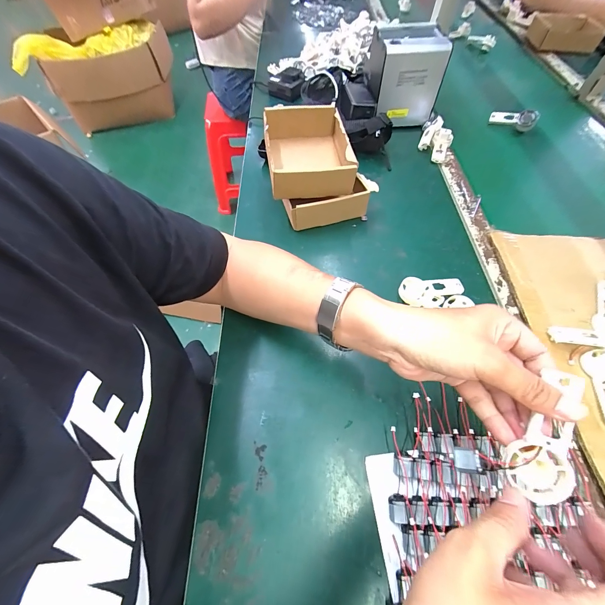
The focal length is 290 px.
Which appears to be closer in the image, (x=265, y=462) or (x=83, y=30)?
(x=265, y=462)

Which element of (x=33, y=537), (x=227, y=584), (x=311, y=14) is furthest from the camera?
(x=311, y=14)

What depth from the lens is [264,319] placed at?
0.347 metres

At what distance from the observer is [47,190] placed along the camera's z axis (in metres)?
0.190

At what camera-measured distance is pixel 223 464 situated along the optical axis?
323 mm

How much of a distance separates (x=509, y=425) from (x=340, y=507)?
0.185m

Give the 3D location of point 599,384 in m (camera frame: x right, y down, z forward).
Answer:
(0.355, 0.098, 0.342)

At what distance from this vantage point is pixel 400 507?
11.16 inches

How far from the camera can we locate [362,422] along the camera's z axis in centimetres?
34.0

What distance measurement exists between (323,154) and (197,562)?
24.23 inches

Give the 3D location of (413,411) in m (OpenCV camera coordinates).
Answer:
(0.132, 0.129, 0.339)

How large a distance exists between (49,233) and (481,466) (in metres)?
0.357

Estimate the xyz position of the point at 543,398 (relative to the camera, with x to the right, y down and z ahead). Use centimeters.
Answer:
(16.7, 6.7, 19.9)

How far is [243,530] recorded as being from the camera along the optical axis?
0.959 feet

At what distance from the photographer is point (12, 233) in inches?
6.79

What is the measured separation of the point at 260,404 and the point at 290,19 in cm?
138.1

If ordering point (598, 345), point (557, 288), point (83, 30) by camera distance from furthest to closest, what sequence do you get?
point (83, 30)
point (557, 288)
point (598, 345)

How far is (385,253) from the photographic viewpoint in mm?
469

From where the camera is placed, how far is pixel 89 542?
178mm

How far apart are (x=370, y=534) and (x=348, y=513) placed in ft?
0.088

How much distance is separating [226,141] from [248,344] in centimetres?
155.1

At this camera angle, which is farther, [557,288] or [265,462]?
[557,288]

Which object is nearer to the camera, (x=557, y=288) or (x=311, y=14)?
(x=557, y=288)
